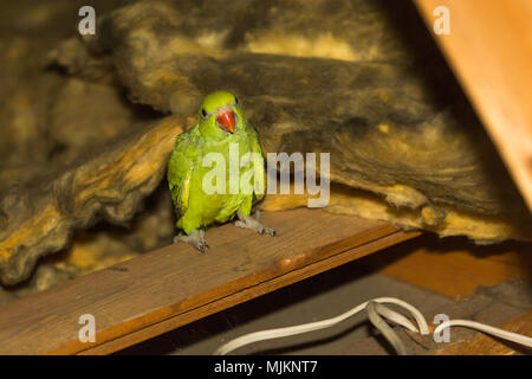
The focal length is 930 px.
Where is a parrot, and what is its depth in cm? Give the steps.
Pixel: (196, 173)
Edges: (203, 251), (224, 91)
Span in the image = sqrt((224 - 203)^2 + (251 - 91)^2) = 161 px
Physical span ≈ 16.6 cm
Distance = focal length * physical span / span in the image = 930 * 16.6 / 161 = 95.9 cm
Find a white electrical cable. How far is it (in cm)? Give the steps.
Pixel: (318, 326)
Edges: (214, 352), (420, 312)
Span in the image = sqrt((420 - 214)^2 + (352 - 312)^2) = 210 px
Physical span ≈ 19.4 cm
Distance = focal length * physical span / span in the image = 930 * 19.4 / 210 = 85.9 cm
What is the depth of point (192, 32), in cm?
100.2
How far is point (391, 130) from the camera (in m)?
0.846
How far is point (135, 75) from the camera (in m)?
1.007
